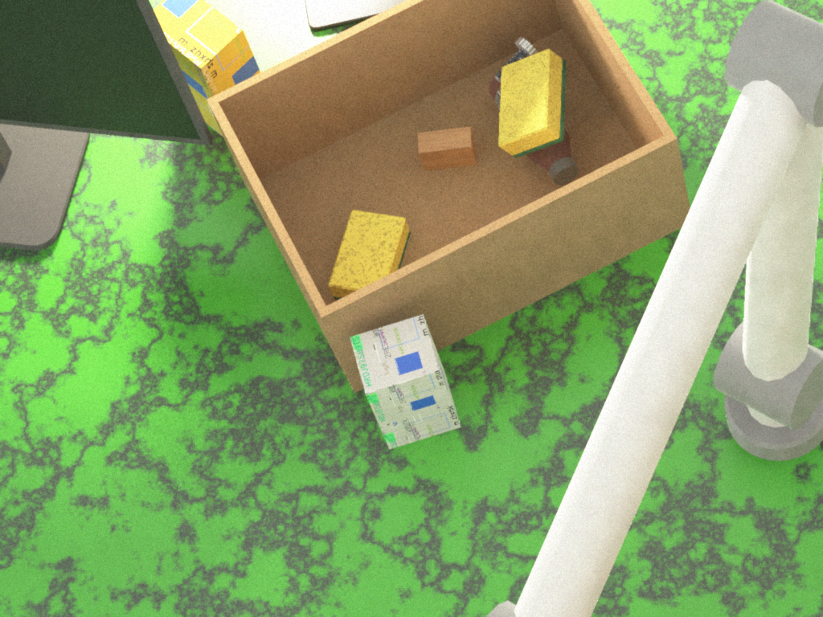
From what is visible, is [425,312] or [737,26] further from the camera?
[737,26]

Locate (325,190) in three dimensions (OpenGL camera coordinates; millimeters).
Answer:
(-93, 129, -3089)

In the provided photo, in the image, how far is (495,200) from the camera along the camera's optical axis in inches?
119.83

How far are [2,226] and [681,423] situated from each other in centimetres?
79.7

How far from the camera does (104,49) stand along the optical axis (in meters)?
2.851

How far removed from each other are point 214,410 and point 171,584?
199 millimetres

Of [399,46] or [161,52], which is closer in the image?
[161,52]

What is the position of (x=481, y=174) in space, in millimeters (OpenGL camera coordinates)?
(76, 145, -3062)

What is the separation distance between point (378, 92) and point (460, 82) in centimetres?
10.3

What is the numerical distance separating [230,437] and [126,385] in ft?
0.447

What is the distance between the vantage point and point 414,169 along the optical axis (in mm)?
3081

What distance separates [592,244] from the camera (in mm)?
2938

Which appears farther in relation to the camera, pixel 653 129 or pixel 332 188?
pixel 332 188

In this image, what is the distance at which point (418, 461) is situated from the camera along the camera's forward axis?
114.83 inches

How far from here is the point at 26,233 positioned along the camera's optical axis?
312.3 cm

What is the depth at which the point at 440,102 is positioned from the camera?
311.5 cm

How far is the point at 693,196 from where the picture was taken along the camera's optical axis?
118.34 inches
